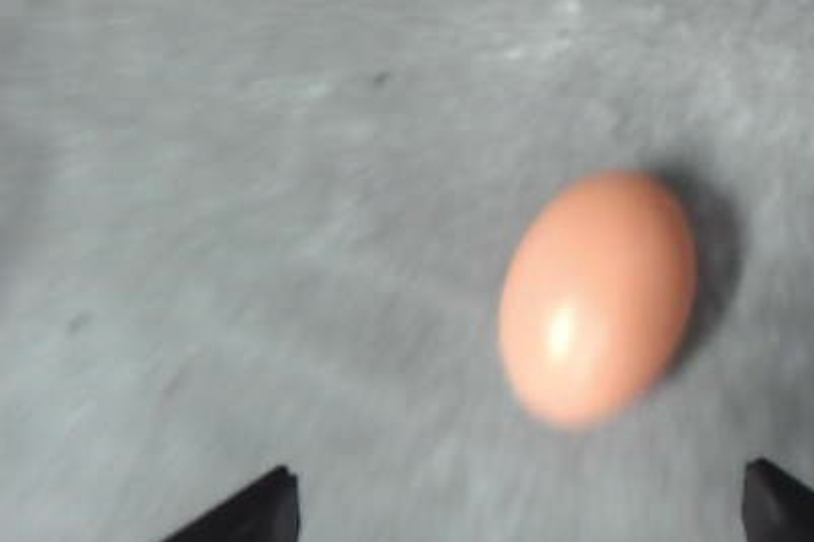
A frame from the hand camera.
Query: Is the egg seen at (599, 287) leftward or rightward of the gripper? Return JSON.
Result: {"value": "right"}
